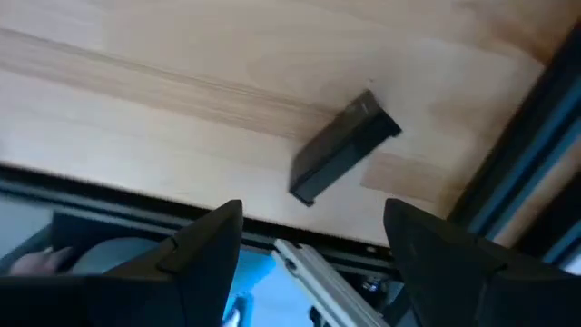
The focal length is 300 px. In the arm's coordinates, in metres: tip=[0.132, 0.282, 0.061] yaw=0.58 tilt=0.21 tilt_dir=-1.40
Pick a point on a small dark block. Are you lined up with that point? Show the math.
Small dark block: pixel (345, 148)
Going straight down, the gripper lands at: (318, 152)
Gap right in the picture ~ 0.013 m
Gap up in the picture ~ 0.006 m
Picture right, in the arm's axes = (cos(yaw), sin(yaw)) = (cos(0.58), sin(0.58)) = (0.836, 0.548)
Picture up, in the arm's axes = (-sin(yaw), cos(yaw)) = (-0.548, 0.836)
Move = gap right * picture right + gap up * picture up = 0.013 * (0.836, 0.548) + 0.006 * (-0.548, 0.836) = (0.008, 0.012) m
Target = tip + move = (0.132, 0.282) + (0.008, 0.012) = (0.140, 0.294) m
Distance to move = sqrt(0.008**2 + 0.012**2) = 0.014 m
Lined up (within 0.02 m)? 0.014 < 0.02, so yes
